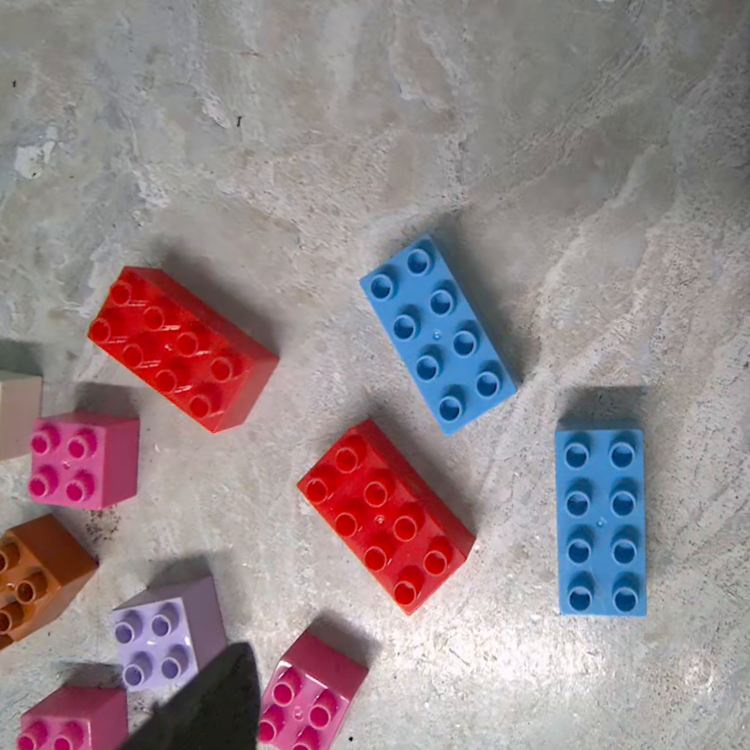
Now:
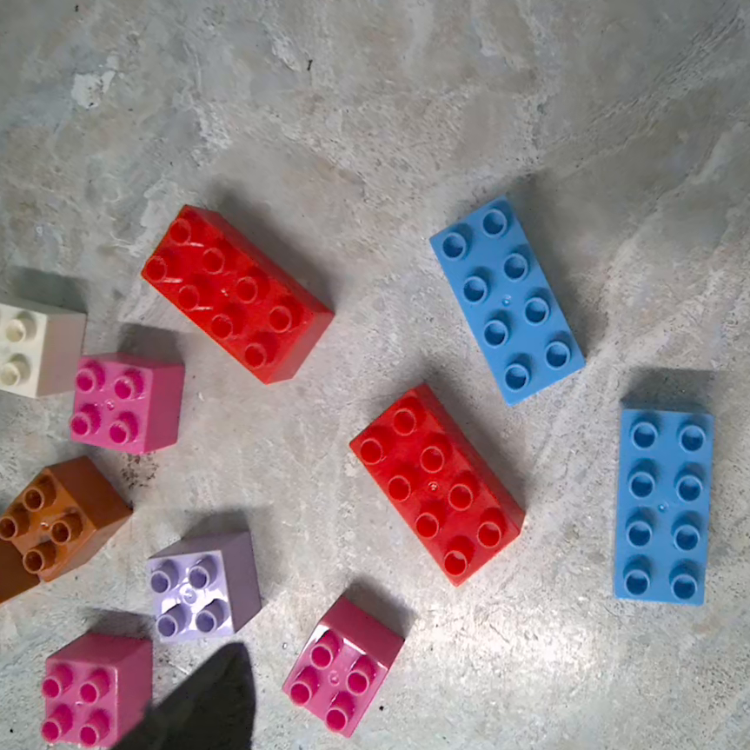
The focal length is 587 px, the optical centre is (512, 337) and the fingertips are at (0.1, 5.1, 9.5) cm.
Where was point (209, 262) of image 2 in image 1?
[151, 320]
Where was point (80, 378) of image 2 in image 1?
[35, 441]
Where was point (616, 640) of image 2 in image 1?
[572, 655]
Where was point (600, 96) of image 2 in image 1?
[517, 129]
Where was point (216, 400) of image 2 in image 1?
[172, 450]
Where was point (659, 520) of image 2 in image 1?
[597, 536]
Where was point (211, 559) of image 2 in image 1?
[172, 607]
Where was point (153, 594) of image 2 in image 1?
[120, 644]
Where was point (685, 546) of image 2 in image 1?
[623, 559]
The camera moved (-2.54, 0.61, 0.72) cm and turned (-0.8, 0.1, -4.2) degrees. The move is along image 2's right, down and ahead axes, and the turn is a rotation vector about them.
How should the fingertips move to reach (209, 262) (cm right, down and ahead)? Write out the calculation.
In image 1: (151, 320)
Lens distortion: small
With the camera's turn undone = (151, 320) rotated by (0.8, -0.1, 4.2) degrees = (152, 285)
Shift in x = 152 - 209 = -57 px
Pixels from centre = 152 - 512 = -360 px
Depth = (focal length × move right - pixels from centre × move ahead) / shift = (587 × (-2.54) - (-360) × 0.72) / (-57) = (-1490.98 - (-259.2)) / (-57) = -1231.78 / (-57) = 21.6 cm
Right of the camera ≈ -11.2 cm
Down from the camera ≈ -2.6 cm
Offset = (right, down, depth) - fingertips = (-11.2, -2.6, 21.6) - (0.1, 5.1, 9.5) = (-11.3, -7.7, 12.1) cm
Would the fingertips close on that exact spot? no
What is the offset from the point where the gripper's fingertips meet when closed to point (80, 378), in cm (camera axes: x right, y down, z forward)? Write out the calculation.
In image 1: (35, 441)
Lens distortion: small
With the camera's turn undone = (35, 441) rotated by (0.8, -0.1, 4.2) degrees = (28, 398)
Shift in x = 28 - 80 = -52 px
Pixels from centre = 28 - 512 = -484 px
Depth = (focal length × move right - pixels from centre × move ahead) / shift = (587 × (-2.54) - (-484) × 0.72) / (-52) = (-1490.98 - (-348.48)) / (-52) = -1142.5 / (-52) = 22.0 cm
Right of the camera ≈ -16.3 cm
Down from the camera ≈ 1.4 cm
Offset = (right, down, depth) - fingertips = (-16.3, 1.4, 22.0) - (0.1, 5.1, 9.5) = (-16.4, -3.7, 12.5) cm
Would the fingertips close on that exact spot? no
